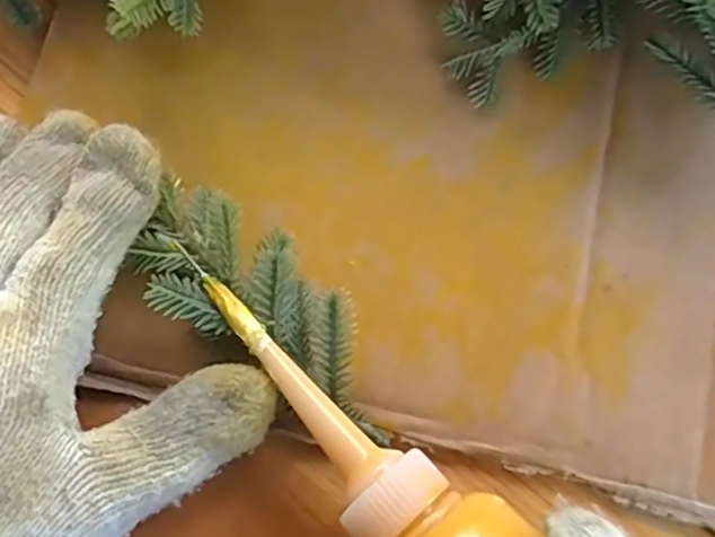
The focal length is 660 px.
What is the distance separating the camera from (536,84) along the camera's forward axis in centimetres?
23.7

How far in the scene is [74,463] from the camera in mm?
181

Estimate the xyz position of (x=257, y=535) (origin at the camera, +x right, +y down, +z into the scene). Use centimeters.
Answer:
(-3.2, 8.5, 21.1)

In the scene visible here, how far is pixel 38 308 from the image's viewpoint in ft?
0.596

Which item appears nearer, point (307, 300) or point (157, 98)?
point (307, 300)

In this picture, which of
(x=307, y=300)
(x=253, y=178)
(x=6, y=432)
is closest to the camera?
(x=6, y=432)

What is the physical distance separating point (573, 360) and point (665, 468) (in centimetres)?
4.3

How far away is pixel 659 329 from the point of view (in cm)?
21.6

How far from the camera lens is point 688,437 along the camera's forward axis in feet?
0.683

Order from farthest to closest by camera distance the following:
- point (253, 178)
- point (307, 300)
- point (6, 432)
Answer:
point (253, 178)
point (307, 300)
point (6, 432)

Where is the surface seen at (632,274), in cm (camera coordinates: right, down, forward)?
(9.1, 0.2, 22.1)

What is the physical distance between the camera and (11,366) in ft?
0.564

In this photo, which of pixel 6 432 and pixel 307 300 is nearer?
pixel 6 432

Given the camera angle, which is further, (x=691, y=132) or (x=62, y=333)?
(x=691, y=132)

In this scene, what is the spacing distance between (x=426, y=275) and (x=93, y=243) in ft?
0.345

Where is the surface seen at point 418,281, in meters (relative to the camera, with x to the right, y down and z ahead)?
(0.021, 0.004, 0.222)

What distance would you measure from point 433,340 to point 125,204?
106 mm

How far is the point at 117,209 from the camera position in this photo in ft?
0.666

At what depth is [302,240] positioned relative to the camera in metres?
0.224

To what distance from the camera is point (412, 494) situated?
170mm

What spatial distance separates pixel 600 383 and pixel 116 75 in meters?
0.197

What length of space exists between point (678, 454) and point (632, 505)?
0.071ft

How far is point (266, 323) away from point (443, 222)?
0.070 metres
